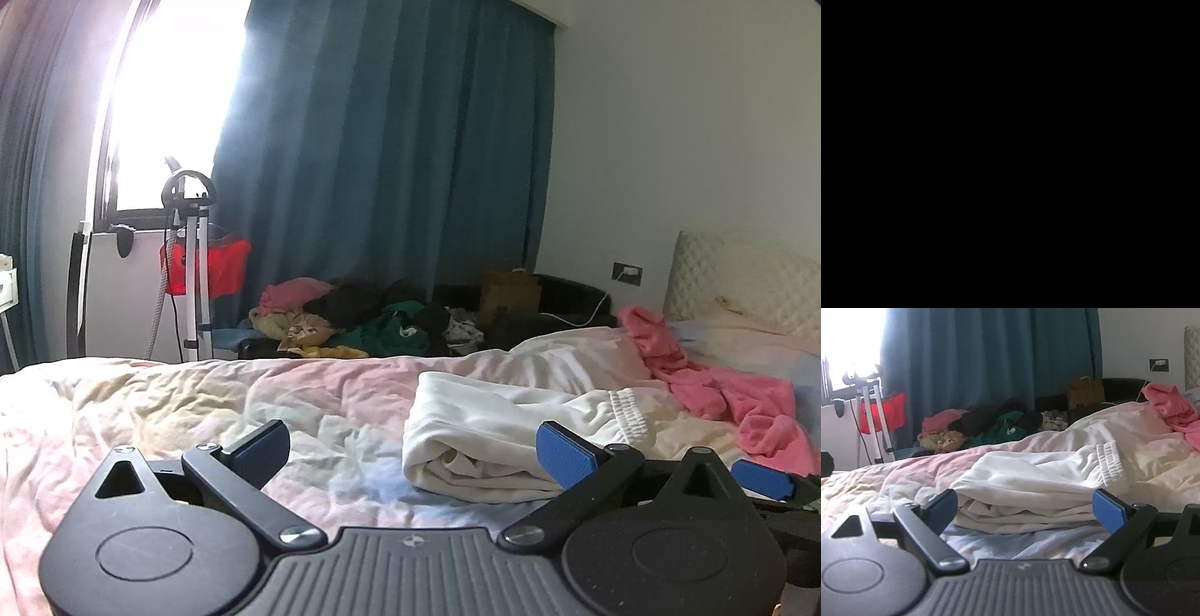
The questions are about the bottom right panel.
The surface at 1004,401 vs the surface at 838,560: is the first one nearer the camera?
Answer:
No.
What's the z-distance of the surface at 1069,403 from the camera in feet?
Answer:
5.6 feet.
How much distance separates the camera from the surface at 954,457 in feet?
Answer:
2.4 feet.
How much distance separates the camera from the surface at 872,374 in feet?
Answer:
3.8 feet.
Estimate how far from the lens the surface at 1077,344 is. I need it in feet.
Answer:
5.9 feet.
At what distance from the camera does the surface at 1000,317 appear in feet?
Answer:
5.1 feet.
